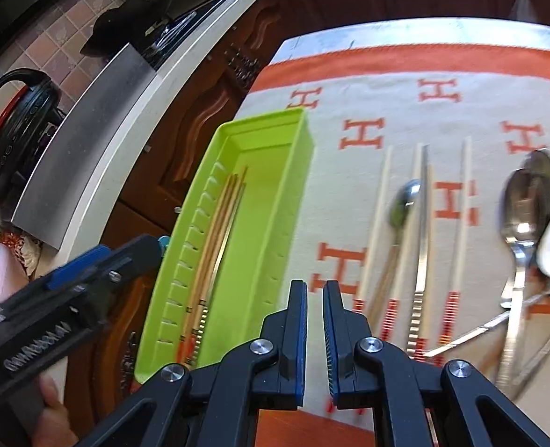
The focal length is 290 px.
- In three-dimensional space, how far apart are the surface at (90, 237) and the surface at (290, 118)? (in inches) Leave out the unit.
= 11.8
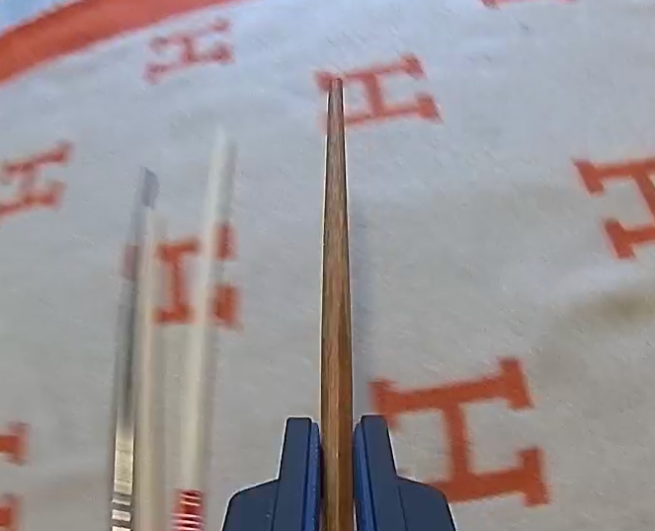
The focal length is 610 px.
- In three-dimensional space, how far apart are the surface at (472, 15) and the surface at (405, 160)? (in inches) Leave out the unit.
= 3.8
